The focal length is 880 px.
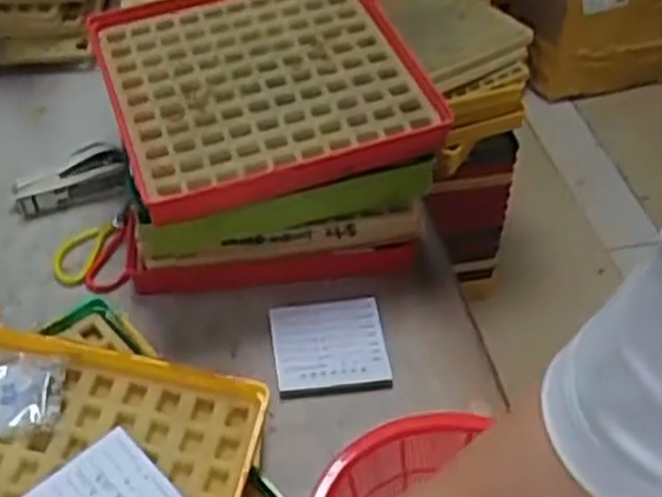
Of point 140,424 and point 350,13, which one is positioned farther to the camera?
point 350,13

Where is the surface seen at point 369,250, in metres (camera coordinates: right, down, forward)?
(0.035, 0.001, 0.810)

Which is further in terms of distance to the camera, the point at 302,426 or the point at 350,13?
the point at 350,13

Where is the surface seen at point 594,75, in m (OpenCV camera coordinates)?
(0.582, -0.384, 1.991)

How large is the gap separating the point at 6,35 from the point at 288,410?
66.0cm

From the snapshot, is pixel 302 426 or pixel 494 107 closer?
pixel 302 426

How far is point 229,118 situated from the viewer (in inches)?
30.37

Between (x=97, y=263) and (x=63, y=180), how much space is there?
11.6cm

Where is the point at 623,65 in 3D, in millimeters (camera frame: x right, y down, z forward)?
(654, -412, 2016)

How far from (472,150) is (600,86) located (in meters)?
0.77

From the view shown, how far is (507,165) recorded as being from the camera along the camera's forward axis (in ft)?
4.82

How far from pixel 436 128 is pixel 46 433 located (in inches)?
15.32

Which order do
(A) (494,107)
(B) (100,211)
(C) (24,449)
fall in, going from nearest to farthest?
(C) (24,449) → (B) (100,211) → (A) (494,107)

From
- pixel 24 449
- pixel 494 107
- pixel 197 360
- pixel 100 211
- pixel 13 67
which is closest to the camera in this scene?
pixel 24 449

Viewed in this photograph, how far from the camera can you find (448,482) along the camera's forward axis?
1.190 ft

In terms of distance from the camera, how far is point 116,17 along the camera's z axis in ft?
2.78

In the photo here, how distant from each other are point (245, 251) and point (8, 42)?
1.700 feet

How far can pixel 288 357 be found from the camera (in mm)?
761

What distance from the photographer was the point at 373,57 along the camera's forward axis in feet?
2.63

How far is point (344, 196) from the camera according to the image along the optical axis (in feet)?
2.54

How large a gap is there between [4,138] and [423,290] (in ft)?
1.63

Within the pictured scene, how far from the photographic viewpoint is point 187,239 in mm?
789

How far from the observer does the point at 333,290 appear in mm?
812
